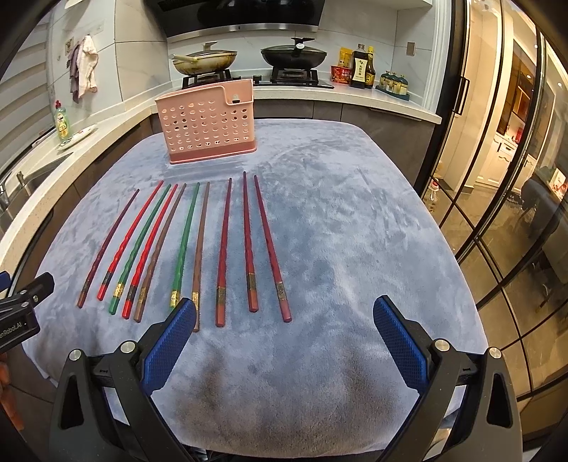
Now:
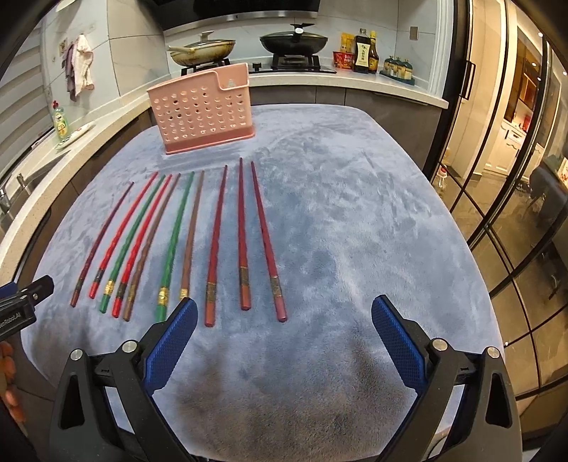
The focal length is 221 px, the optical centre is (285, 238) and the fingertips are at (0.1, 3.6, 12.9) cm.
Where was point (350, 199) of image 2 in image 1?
[347, 214]
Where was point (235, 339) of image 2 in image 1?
[245, 338]
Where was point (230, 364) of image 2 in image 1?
[241, 360]
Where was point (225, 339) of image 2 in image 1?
[236, 338]
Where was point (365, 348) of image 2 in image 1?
[360, 345]
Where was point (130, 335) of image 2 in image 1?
[136, 336]
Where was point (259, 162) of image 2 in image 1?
[262, 176]
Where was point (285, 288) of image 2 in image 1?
[289, 293]
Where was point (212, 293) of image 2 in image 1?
[222, 296]
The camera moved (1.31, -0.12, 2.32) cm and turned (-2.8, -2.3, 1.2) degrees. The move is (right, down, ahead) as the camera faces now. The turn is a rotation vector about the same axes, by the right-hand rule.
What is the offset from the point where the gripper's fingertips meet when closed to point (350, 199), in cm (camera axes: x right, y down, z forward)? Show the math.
Match in image 1: (347, 214)
Lens distortion: small
Without the rotation = (347, 214) rotated by (2.8, 2.3, -1.2) degrees = (356, 201)
Parallax in x = 356 − 350 = 6 px, too small to triangulate
Estimated depth ≈ 25.5 cm
Right of the camera ≈ 7.9 cm
Down from the camera ≈ -4.7 cm
From the fingertips = (right, down, depth) − fingertips = (7.9, -4.7, 25.5) − (0.1, 3.6, 12.9) = (7.8, -8.3, 12.6) cm
Would the fingertips close on that exact spot? no
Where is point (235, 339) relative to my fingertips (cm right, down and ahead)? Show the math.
Match in image 1: (245, 338)
Lens distortion: small
Without the rotation = (245, 338) rotated by (2.8, 2.3, -1.2) degrees = (257, 325)
Parallax in x = 257 − 235 = 22 px
Pixels from centre = 257 − 285 = -28 px
Depth = (focal length × move right − pixels from centre × move ahead) / parallax = (221 × 1.31 − (-28) × 2.32) / 22 = (289.51 − (-64.96)) / 22 = 354.47 / 22 = 16.1 cm
Right of the camera ≈ -4.0 cm
Down from the camera ≈ 8.1 cm
From the fingertips = (right, down, depth) − fingertips = (-4.0, 8.1, 16.1) − (0.1, 3.6, 12.9) = (-4.1, 4.5, 3.2) cm
Would the fingertips close on that exact spot? no
